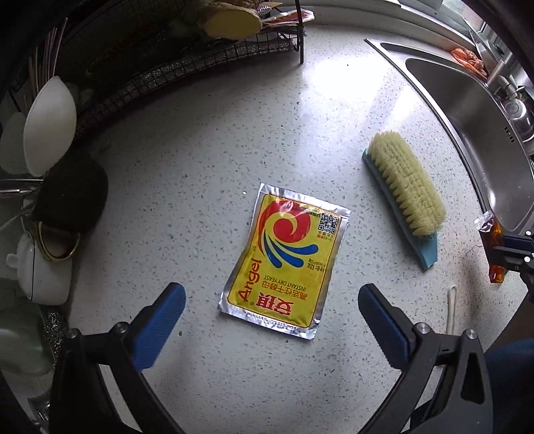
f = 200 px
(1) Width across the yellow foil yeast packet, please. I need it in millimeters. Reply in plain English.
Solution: The yellow foil yeast packet: about 62 millimeters.
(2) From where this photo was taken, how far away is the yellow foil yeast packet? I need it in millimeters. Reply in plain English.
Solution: Maybe 135 millimeters.
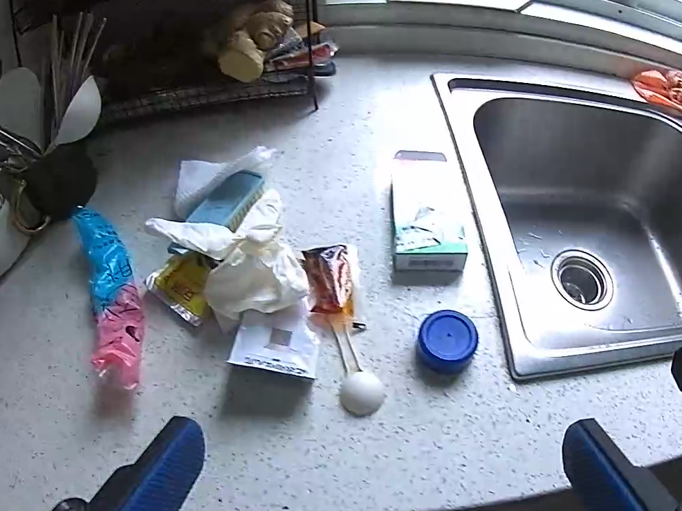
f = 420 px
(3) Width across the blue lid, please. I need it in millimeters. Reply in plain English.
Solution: The blue lid: about 40 millimeters.
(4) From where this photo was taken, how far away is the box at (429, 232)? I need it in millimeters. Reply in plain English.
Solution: Maybe 324 millimeters.
